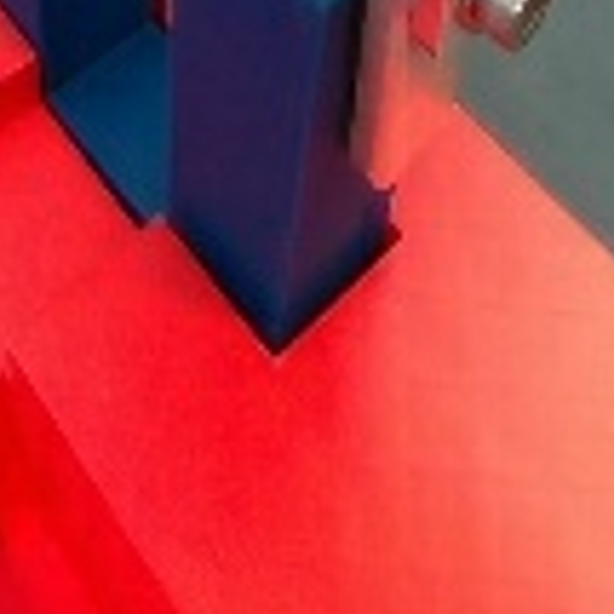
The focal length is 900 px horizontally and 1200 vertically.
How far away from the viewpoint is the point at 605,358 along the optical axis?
0.166m

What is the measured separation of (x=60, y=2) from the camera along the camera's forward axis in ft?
0.595

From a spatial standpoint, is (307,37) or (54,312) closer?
(307,37)

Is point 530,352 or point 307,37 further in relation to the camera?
point 530,352

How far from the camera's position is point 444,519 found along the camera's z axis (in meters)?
0.146

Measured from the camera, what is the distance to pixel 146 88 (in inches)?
7.76

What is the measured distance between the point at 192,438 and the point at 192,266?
0.089 feet

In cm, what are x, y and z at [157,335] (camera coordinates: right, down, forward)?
(-2.6, 0.4, 15.5)

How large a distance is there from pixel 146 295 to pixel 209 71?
0.109 feet

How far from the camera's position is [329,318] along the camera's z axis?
16.1cm

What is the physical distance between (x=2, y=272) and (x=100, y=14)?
0.052m

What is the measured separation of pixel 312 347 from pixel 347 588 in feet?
0.108

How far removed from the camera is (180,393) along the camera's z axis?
15.0cm

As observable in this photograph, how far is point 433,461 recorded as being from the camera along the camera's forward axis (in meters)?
0.151

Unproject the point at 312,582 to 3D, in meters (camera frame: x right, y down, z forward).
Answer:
(0.001, 0.031, 0.139)

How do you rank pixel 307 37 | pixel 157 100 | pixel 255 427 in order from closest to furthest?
pixel 307 37, pixel 255 427, pixel 157 100

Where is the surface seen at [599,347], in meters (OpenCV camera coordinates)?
(0.053, 0.005, 0.167)

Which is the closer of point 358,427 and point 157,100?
point 358,427

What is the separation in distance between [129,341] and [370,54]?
57 millimetres

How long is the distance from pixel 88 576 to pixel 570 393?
9.2cm

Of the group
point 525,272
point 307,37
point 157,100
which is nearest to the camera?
point 307,37

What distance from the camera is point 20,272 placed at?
0.551 feet

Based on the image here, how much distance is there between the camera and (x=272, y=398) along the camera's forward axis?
152 millimetres
